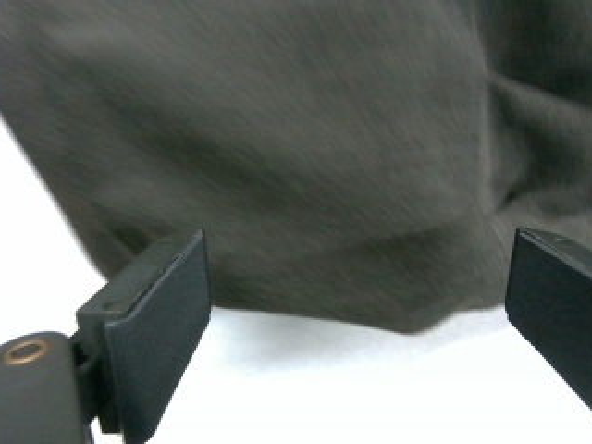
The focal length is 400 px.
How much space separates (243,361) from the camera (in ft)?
0.55

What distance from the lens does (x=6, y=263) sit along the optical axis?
0.532 feet

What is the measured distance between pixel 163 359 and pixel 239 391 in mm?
97

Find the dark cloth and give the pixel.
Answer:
(322, 156)

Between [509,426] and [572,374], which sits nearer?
[572,374]

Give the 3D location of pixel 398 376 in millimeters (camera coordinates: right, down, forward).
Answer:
(46, 70, 177)

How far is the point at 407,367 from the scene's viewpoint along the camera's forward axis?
7.08 inches

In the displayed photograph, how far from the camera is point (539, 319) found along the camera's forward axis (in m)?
0.08

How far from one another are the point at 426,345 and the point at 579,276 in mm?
124

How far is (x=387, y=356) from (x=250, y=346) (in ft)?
0.20

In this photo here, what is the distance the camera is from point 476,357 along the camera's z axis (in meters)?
0.19

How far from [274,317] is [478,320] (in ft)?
0.34

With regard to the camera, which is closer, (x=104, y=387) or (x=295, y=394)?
(x=104, y=387)

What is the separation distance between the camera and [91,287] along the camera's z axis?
0.17 metres

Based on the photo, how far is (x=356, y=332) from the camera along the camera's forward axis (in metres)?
0.18

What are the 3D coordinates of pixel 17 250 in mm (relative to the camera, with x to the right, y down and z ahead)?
(-108, 11, 165)

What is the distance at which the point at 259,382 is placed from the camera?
0.17 metres
